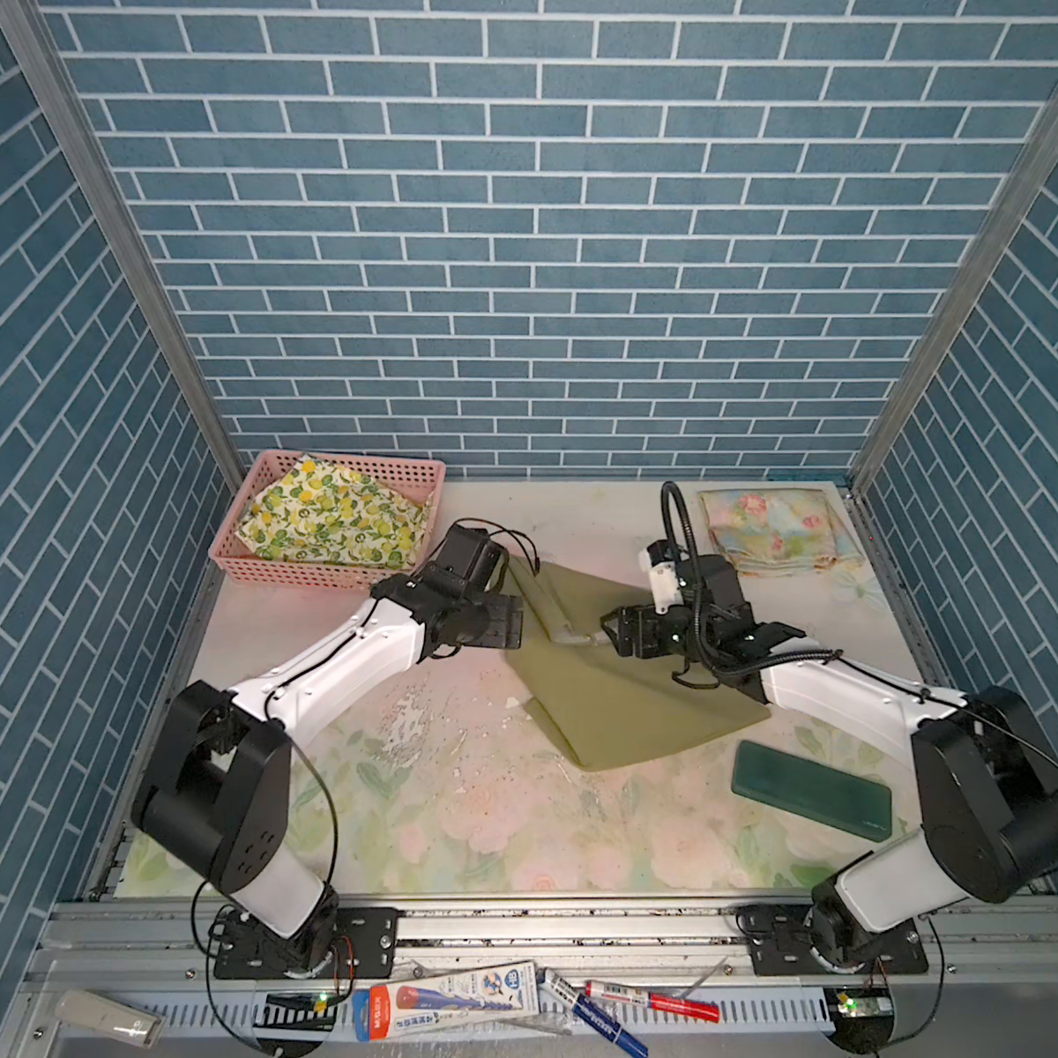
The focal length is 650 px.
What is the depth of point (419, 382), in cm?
111.5
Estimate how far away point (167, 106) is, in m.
0.794
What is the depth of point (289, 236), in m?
0.917
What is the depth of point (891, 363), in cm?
108.1
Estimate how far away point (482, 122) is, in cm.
80.6
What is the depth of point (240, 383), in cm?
111.0
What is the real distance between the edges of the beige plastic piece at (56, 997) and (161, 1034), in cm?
11.5
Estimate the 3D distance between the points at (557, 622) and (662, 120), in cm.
67.6
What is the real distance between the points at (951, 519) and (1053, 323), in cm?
31.3
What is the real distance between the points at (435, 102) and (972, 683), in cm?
109.4
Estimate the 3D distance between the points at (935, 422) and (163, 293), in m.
1.229
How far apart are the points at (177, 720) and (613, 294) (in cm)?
82.1
